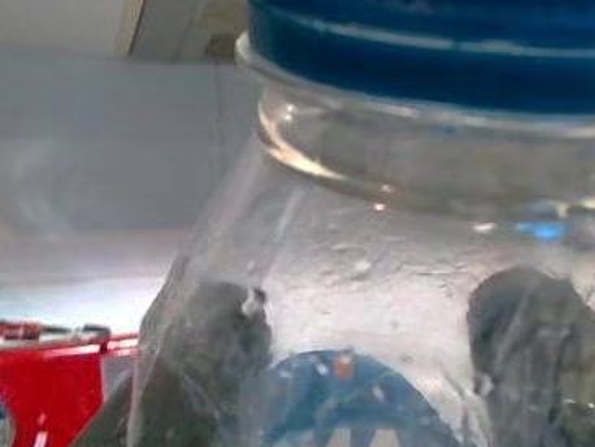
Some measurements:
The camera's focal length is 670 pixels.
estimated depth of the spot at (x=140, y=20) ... 59.5 centimeters
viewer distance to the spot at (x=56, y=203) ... 62.9 centimeters
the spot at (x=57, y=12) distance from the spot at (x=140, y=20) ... 7.0 centimeters
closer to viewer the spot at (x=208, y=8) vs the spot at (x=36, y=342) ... the spot at (x=36, y=342)
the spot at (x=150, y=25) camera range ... 60.4 centimeters
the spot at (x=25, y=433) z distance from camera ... 39.8 centimeters
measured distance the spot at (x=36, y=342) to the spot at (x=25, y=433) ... 5.7 centimeters
